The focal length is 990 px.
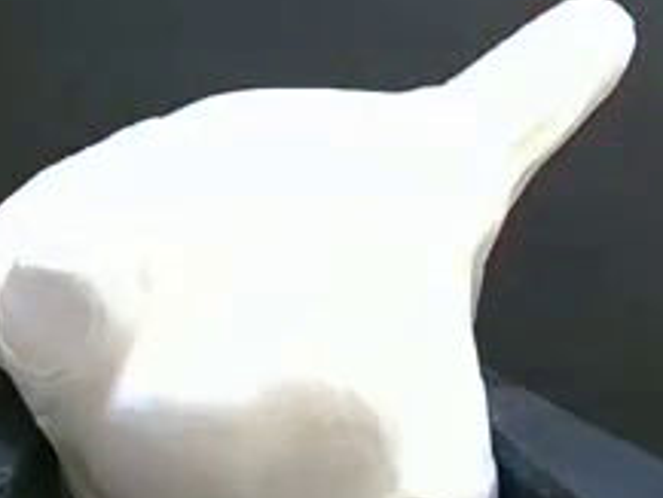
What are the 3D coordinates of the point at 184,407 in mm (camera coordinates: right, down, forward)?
(-12, 13, 81)

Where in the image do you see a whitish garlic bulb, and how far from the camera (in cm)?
(258, 380), 8.1 cm

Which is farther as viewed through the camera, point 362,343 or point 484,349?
point 484,349

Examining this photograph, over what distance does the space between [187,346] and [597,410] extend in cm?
7.4

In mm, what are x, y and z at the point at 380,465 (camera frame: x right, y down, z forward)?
(4, 18, 82)

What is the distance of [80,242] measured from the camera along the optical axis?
87 mm

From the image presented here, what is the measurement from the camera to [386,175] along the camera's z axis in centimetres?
9.4

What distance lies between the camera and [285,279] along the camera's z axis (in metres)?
0.09

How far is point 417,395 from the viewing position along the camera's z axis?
8.5 centimetres

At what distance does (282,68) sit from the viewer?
145mm

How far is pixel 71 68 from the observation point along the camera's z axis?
0.14 meters

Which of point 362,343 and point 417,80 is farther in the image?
point 417,80

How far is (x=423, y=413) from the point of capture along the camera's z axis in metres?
0.09

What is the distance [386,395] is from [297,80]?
73mm

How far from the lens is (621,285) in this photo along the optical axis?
5.65 inches

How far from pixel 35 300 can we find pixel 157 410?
0.050 ft

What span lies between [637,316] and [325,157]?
0.07 m
